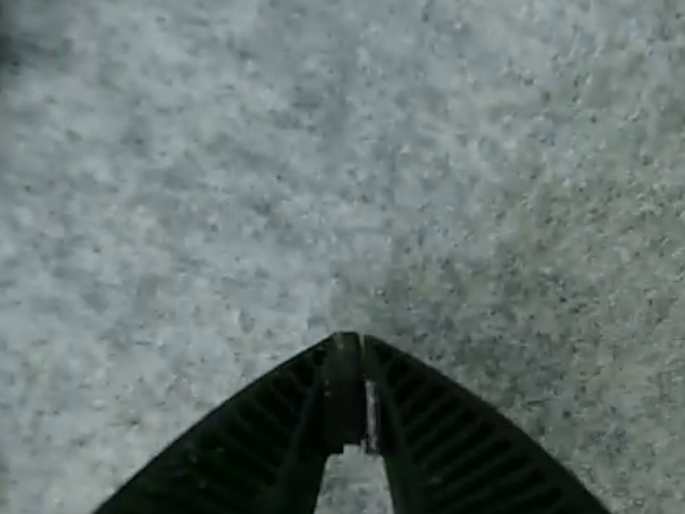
Measured from the camera, the spot at pixel (243, 513) is 8.9 centimeters away.
The actual distance between the spot at pixel (243, 513) and the spot at pixel (258, 357) is close to 4.3 centimeters.
In camera coordinates, the spot at pixel (148, 344) has a depth of 12.9 centimeters.
Taking depth into account, the spot at pixel (587, 321) and the spot at pixel (148, 344) are 7.6 centimeters apart.
The estimated depth of the spot at pixel (258, 357) from the camera is 13.0 centimeters.
Seen from the camera, the spot at pixel (524, 127) lies at a depth of 12.0 centimeters.
